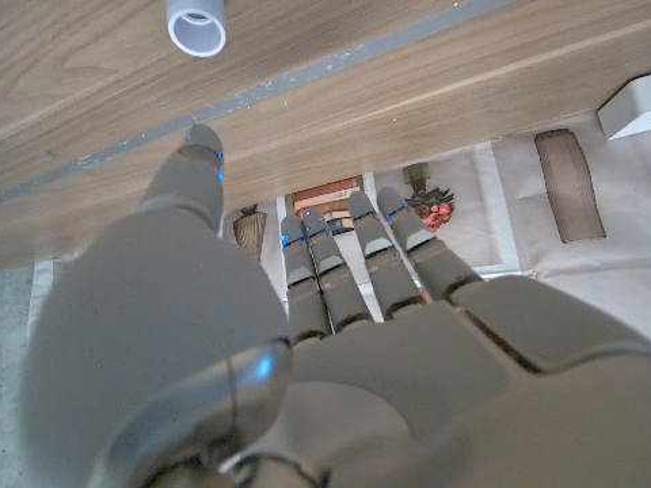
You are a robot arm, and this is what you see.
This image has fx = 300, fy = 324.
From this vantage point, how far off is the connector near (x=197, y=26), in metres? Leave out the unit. 0.188
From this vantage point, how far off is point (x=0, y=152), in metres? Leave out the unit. 0.324
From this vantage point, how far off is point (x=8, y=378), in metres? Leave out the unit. 0.734
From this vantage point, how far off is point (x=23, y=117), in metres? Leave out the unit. 0.280
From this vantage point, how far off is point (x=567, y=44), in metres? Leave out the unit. 0.314
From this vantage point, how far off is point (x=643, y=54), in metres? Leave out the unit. 0.351
